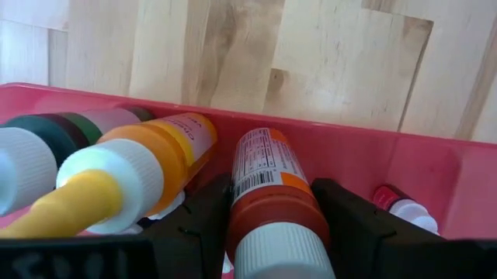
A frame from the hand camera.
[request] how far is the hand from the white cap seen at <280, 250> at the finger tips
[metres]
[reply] 0.048 metres
